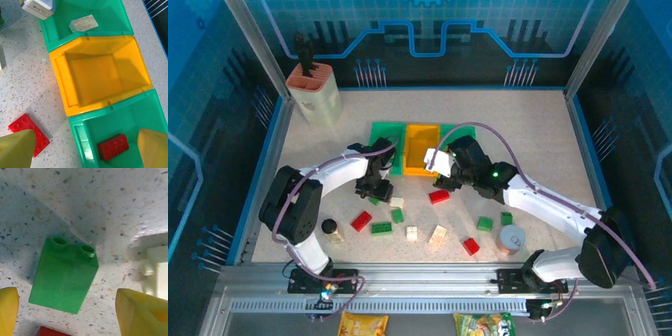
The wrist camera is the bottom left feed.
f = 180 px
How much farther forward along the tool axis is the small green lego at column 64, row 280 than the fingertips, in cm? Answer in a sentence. For the fingertips to be even with the small green lego at column 64, row 280, the arm must advance 0.7 centimetres.
